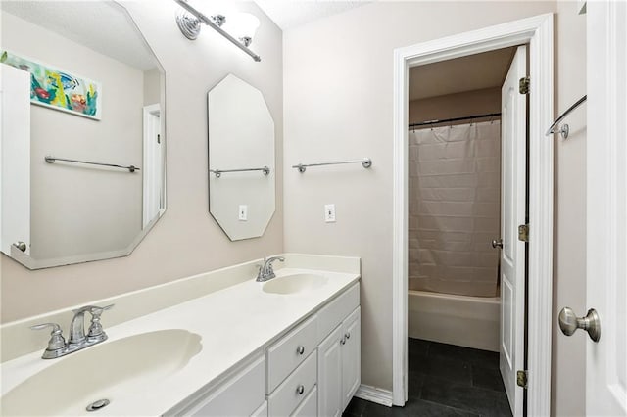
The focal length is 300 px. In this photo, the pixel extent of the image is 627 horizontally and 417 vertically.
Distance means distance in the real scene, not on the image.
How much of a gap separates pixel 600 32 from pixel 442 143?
7.30 feet

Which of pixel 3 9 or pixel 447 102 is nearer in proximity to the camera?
pixel 3 9

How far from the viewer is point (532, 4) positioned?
4.73ft

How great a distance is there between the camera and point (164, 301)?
1209 mm

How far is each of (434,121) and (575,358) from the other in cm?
219

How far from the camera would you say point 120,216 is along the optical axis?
1088mm

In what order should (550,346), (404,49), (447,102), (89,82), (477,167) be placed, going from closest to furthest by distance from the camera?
(89,82) → (550,346) → (404,49) → (477,167) → (447,102)

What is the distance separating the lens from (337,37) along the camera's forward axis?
1.90 m

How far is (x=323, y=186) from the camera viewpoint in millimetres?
1942

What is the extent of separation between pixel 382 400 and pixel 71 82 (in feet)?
6.93

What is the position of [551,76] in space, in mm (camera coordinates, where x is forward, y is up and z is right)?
(1389, 615, 1109)

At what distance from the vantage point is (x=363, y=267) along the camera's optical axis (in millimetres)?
1830

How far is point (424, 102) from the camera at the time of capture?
3.21 m

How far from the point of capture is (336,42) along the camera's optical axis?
6.24 feet

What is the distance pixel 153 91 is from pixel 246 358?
3.48 ft

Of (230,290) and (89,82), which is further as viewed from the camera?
(230,290)

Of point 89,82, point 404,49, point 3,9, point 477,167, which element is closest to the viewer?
point 3,9

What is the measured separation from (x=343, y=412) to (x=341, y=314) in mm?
598

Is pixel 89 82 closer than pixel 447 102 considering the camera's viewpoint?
Yes

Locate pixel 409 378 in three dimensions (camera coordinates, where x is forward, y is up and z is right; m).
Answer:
(2.02, -1.15, 0.65)

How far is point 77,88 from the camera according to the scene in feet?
3.17

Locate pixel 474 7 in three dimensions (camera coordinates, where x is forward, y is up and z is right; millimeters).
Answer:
(1562, 1057, 846)

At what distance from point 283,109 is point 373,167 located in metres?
0.78
